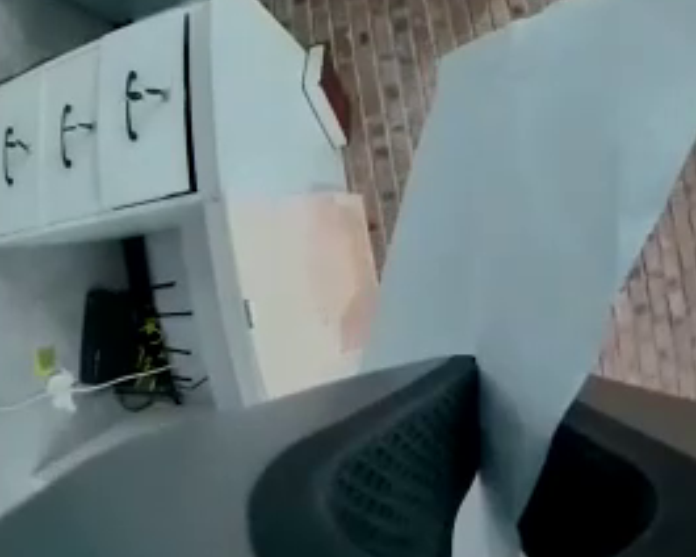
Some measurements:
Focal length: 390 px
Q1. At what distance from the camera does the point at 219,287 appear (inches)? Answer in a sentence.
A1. From the viewpoint of this photo, the point at 219,287 is 24 inches away.

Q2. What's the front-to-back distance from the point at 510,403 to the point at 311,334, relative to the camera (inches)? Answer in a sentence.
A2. Behind the point at 510,403, at a greater camera distance, sits the point at 311,334, by 27 inches.

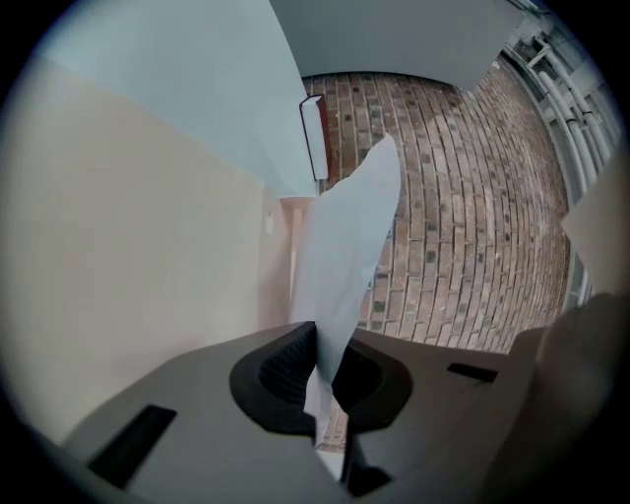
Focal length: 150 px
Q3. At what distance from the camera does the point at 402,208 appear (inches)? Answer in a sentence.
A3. From the viewpoint of this photo, the point at 402,208 is 19 inches away.

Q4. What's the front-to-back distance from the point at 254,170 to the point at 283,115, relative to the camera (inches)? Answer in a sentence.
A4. Behind the point at 254,170, at a greater camera distance, sits the point at 283,115, by 2 inches.

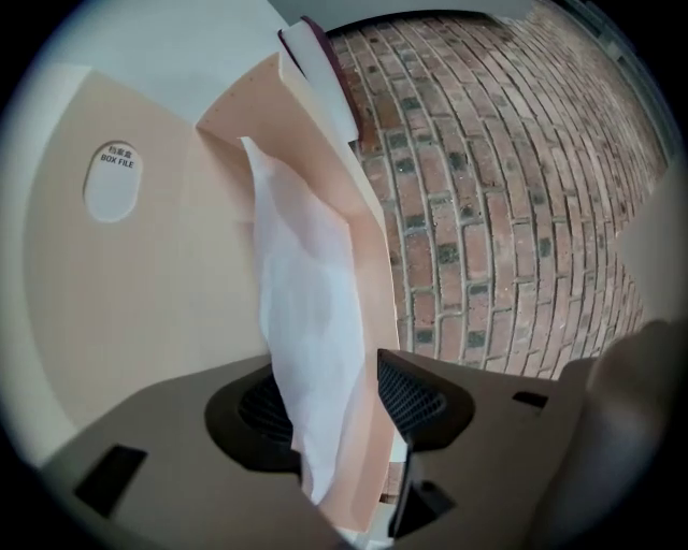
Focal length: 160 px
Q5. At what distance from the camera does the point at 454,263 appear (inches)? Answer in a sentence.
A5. From the viewpoint of this photo, the point at 454,263 is 12 inches away.

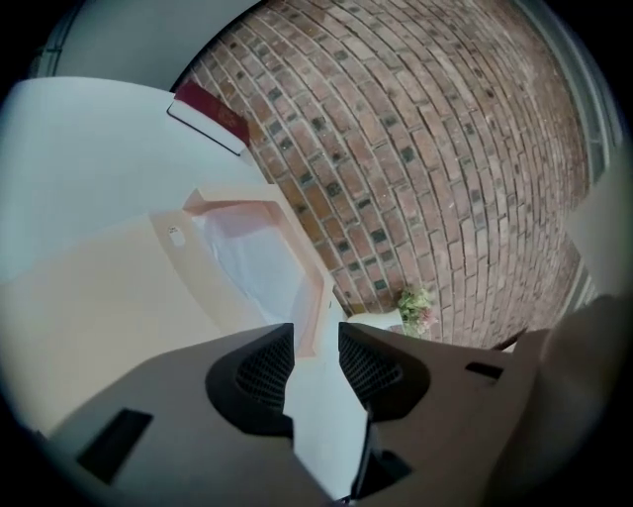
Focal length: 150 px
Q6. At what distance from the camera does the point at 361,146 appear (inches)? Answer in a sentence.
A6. From the viewpoint of this photo, the point at 361,146 is 15 inches away.

